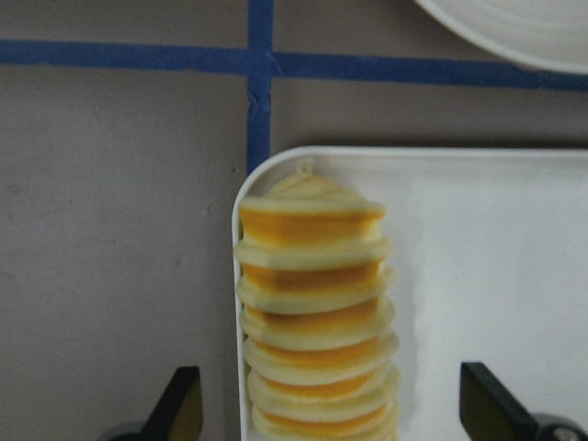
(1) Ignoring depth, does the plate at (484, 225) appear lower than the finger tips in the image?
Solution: no
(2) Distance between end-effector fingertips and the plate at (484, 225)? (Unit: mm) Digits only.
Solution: 91
